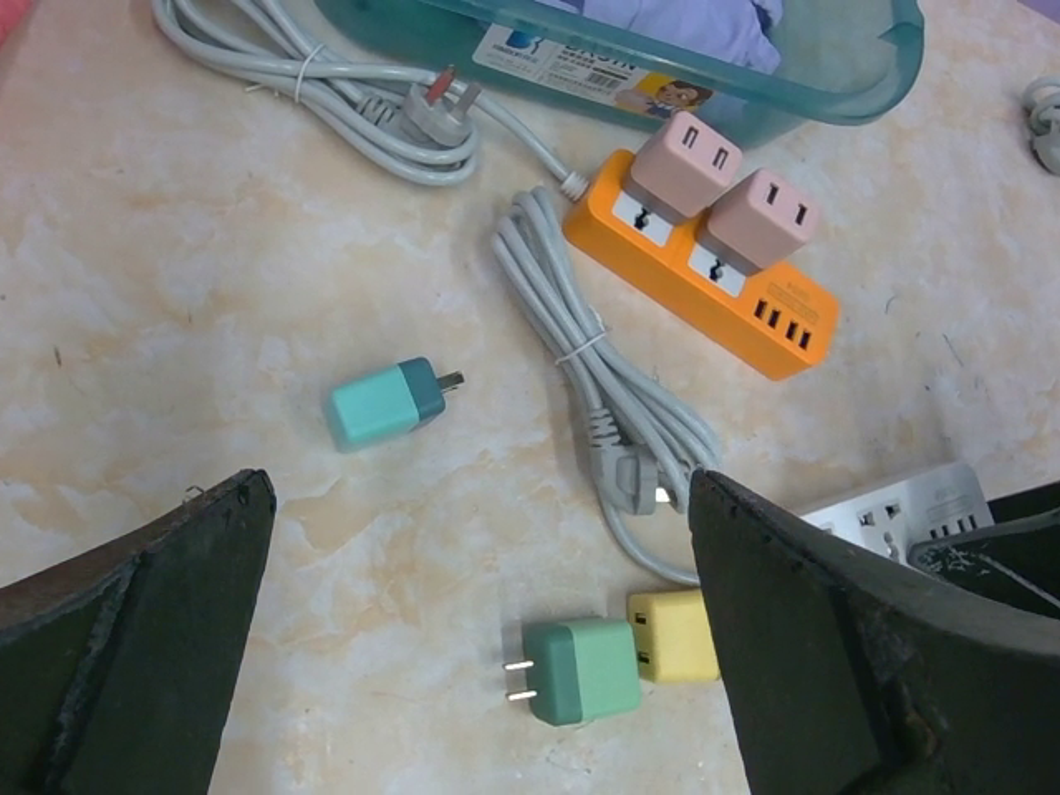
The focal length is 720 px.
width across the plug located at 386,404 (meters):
0.027
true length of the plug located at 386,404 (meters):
0.064
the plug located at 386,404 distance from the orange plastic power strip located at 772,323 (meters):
0.222
